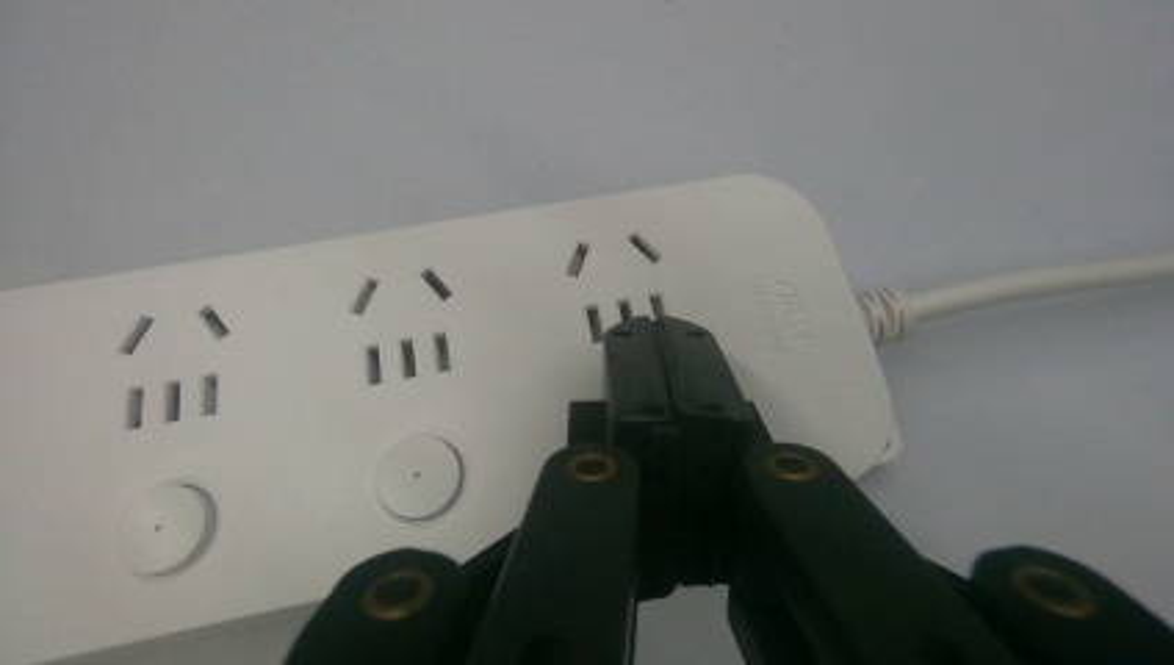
Before I pick it up, is the round white button wider than 3 centimetres? True or false? false
